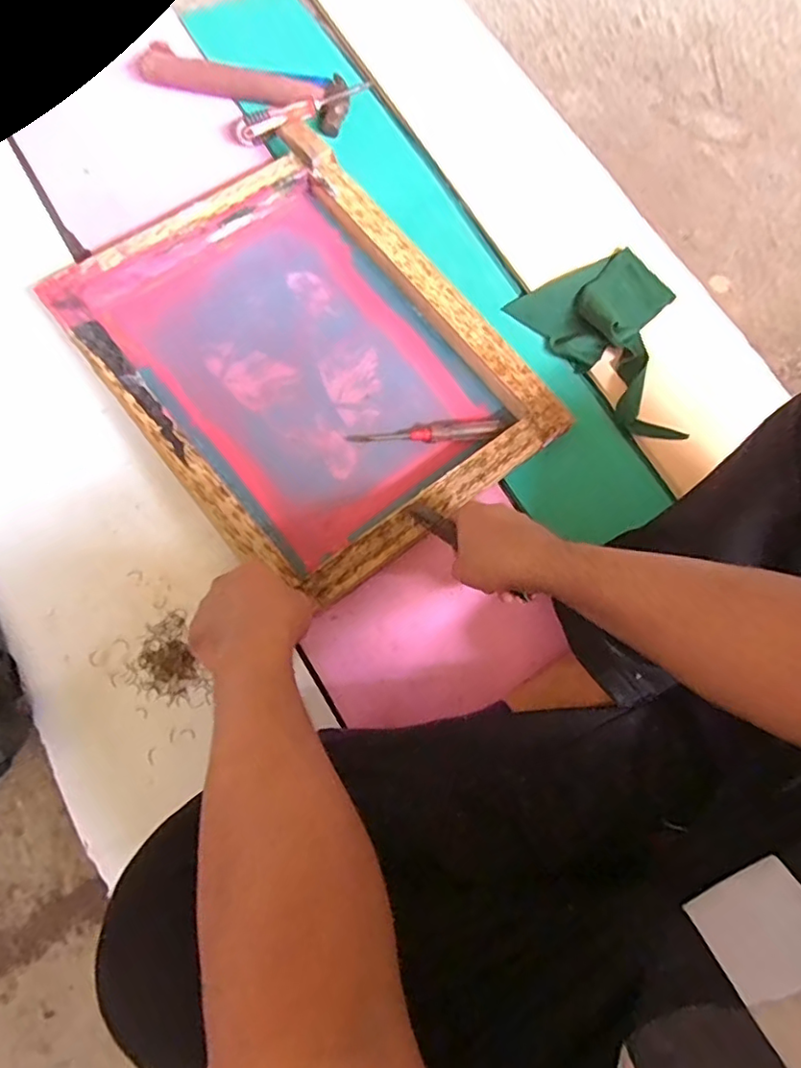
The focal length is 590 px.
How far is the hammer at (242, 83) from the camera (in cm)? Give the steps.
Edge pixels: (142, 52), (348, 111)
True size across the line of sight ≈ 28.2 cm
Apparent size = √((348 - 142)² + (111 - 52)²) = 214 px
Depth = focal length · true size / apparent size = 590 · 28.2 / 214 = 77.7 cm
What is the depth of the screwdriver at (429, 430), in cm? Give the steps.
Edge pixels: (347, 441), (508, 427)
True size across the line of sight ≈ 17.8 cm
Apparent size = √((508 - 347)² + (441 - 427)²) = 162 px
Depth = focal length · true size / apparent size = 590 · 17.8 / 162 = 64.8 cm
